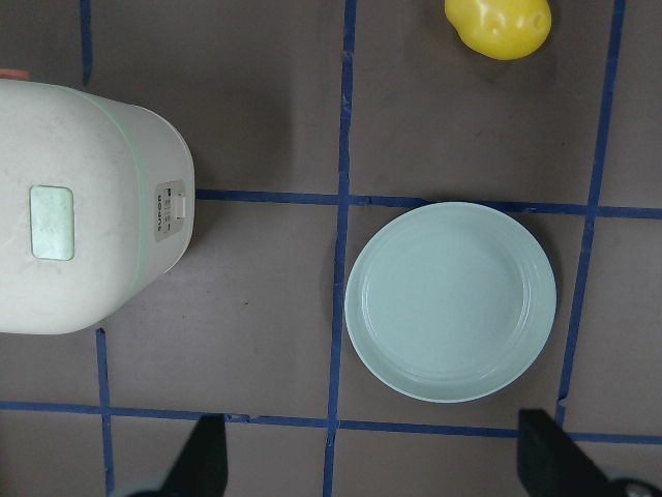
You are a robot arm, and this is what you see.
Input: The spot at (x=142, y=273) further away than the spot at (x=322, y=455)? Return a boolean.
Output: False
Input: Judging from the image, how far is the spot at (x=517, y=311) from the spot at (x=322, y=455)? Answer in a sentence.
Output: The spot at (x=517, y=311) and the spot at (x=322, y=455) are 260 mm apart.
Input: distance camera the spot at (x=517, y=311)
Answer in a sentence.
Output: The distance from the camera to the spot at (x=517, y=311) comes out to 474 mm.
